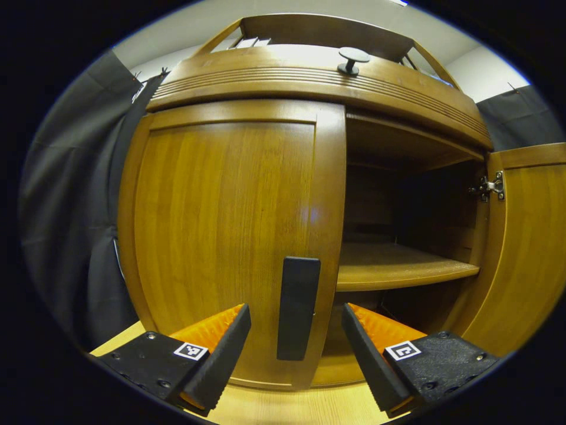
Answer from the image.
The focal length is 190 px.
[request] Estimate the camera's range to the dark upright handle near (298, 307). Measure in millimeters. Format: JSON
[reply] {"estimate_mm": 142}
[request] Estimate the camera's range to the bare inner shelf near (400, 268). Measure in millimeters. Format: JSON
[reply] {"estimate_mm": 231}
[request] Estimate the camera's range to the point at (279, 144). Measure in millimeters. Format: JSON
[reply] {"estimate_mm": 179}
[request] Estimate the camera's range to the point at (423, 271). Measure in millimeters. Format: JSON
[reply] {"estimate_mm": 205}
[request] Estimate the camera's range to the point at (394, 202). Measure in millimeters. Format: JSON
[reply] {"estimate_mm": 493}
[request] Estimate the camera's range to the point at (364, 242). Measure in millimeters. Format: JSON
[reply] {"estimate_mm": 490}
